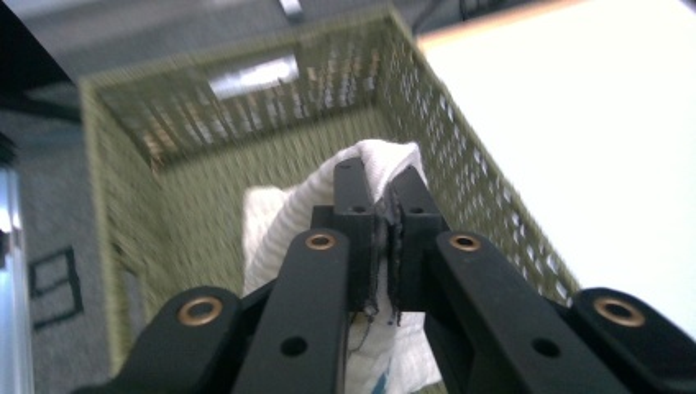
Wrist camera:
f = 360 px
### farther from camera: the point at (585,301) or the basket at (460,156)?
basket at (460,156)

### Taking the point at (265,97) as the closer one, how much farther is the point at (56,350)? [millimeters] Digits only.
614

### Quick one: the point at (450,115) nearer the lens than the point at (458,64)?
Yes

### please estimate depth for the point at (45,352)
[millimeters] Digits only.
957

